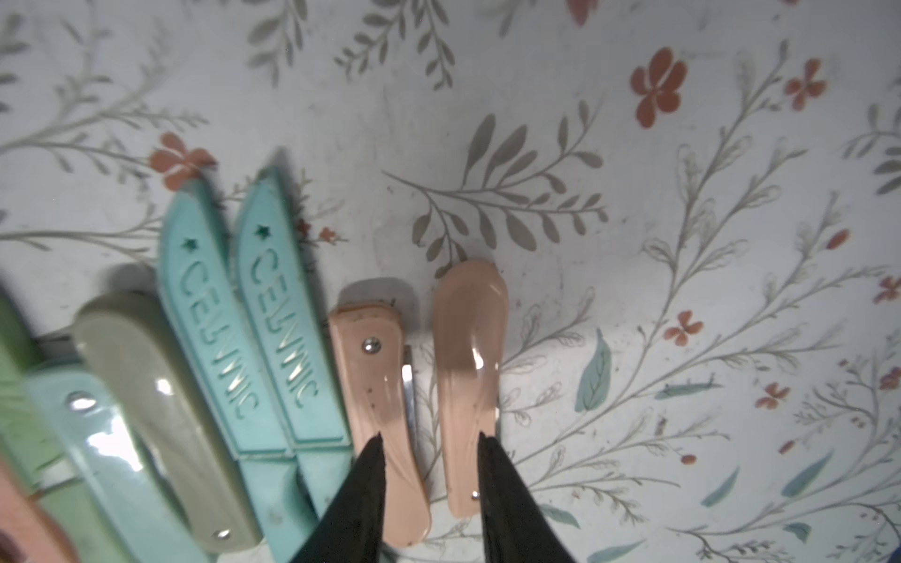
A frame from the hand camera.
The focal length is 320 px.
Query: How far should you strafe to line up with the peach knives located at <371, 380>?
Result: left by 2.1 centimetres
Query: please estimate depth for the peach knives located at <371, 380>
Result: 9.9 centimetres
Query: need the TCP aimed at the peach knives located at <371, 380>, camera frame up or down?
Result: up
